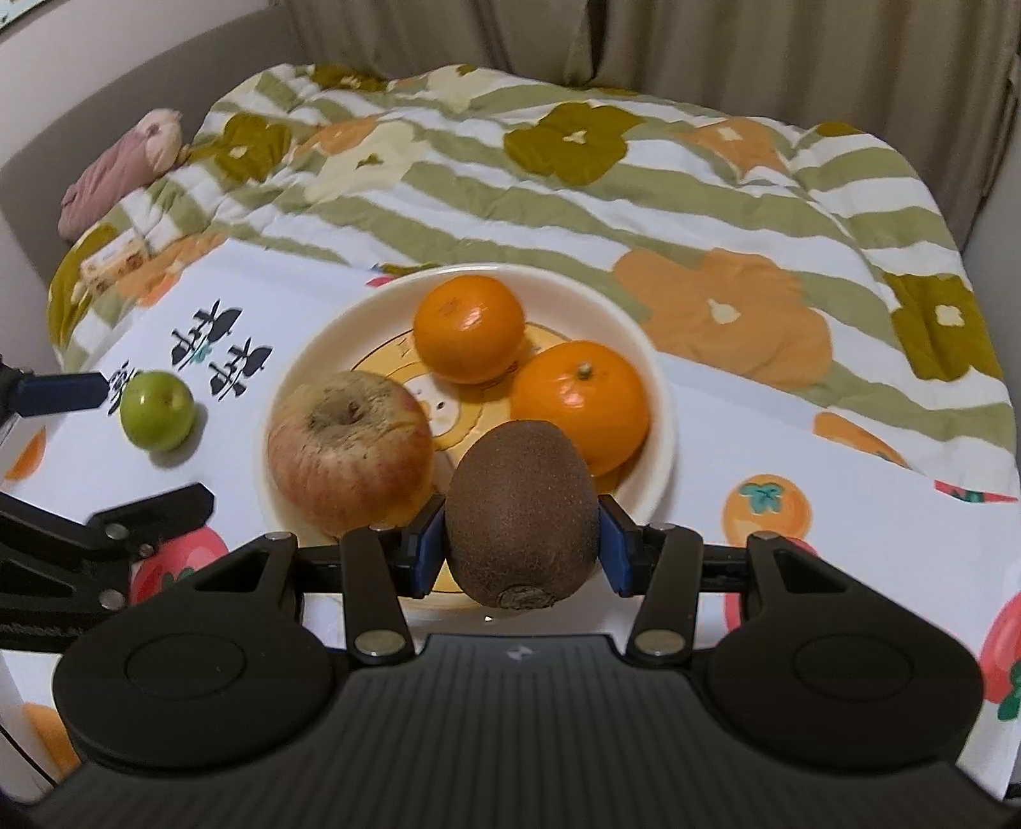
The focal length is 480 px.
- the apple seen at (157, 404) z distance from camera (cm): 22.6
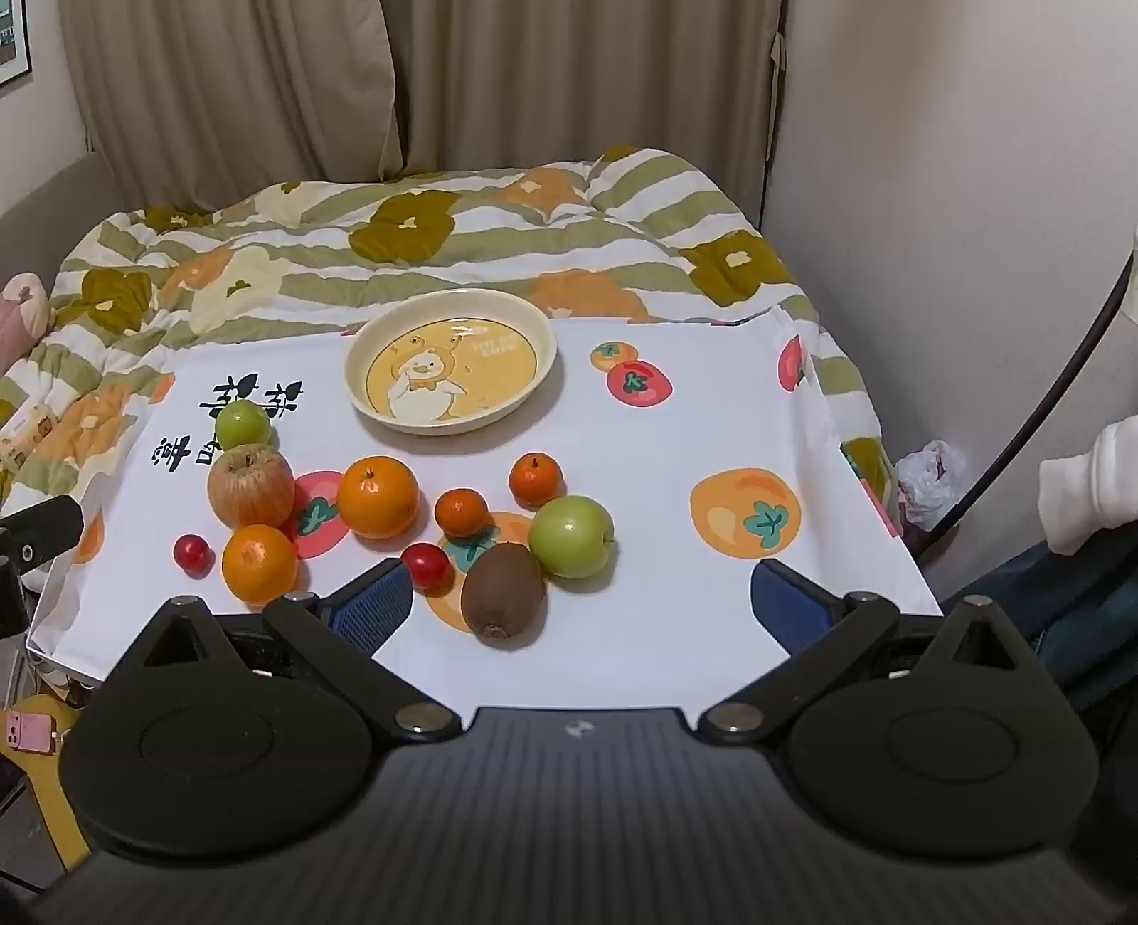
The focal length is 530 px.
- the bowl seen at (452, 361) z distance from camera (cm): 49.4
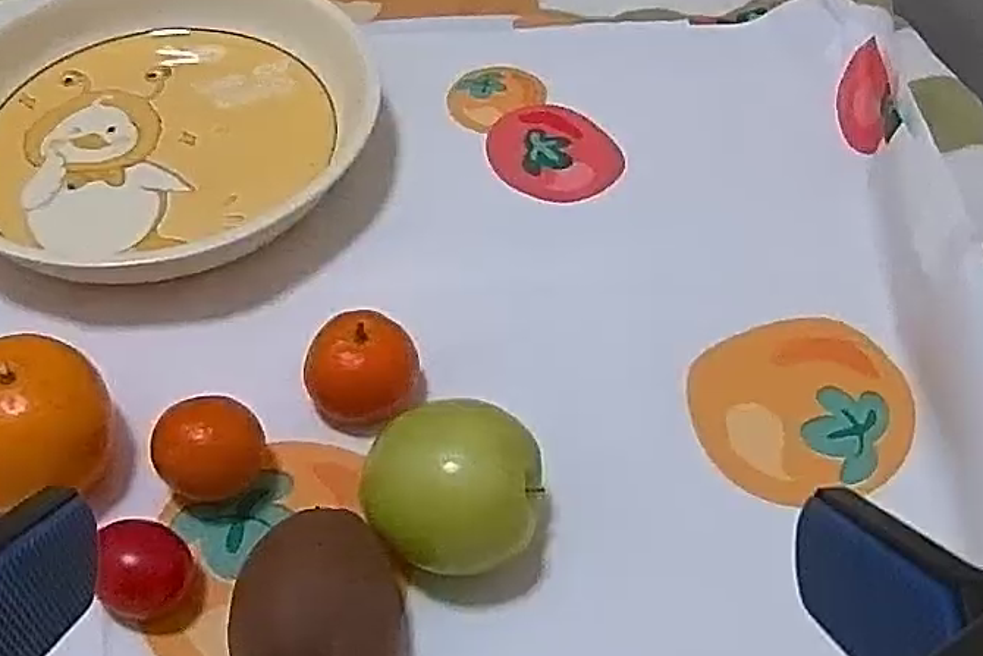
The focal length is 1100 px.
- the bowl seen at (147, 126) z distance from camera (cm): 47.4
